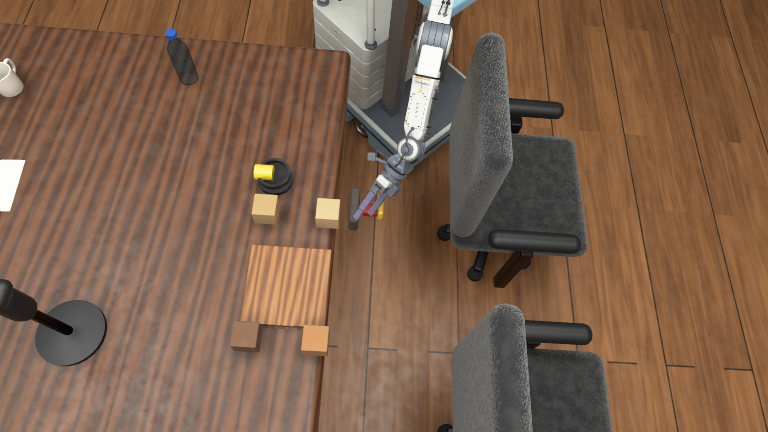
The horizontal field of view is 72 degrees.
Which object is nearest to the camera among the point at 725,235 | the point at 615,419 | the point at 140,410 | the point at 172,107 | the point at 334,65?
the point at 140,410

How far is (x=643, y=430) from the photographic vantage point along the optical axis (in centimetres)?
217.1

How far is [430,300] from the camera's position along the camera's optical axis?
2.34m

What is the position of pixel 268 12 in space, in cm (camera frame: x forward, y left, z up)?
(299.0, 65.6, 115.6)

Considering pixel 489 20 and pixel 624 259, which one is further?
pixel 489 20

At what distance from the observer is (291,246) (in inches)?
63.24

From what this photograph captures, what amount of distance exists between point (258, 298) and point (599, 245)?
67.56 inches

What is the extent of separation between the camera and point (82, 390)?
1.39m

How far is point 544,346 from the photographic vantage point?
7.514ft

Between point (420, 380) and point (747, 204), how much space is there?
1.91m

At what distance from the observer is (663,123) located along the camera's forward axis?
2852mm

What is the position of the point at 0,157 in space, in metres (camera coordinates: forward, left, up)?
(1.664, 1.212, 0.185)

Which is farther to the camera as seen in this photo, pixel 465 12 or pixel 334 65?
pixel 465 12

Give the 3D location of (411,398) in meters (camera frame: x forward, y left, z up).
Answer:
(2.160, -0.113, -0.749)

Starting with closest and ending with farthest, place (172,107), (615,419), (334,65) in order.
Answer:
(172,107), (334,65), (615,419)

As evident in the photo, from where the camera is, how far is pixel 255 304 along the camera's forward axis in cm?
150.5

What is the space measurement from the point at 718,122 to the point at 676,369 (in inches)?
56.43

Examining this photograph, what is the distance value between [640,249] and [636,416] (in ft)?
2.53

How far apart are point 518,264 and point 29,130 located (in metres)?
1.73

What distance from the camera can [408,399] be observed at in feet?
7.08

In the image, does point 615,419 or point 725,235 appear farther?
point 725,235

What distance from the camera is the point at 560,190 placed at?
203.0 cm

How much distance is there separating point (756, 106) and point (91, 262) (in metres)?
3.35
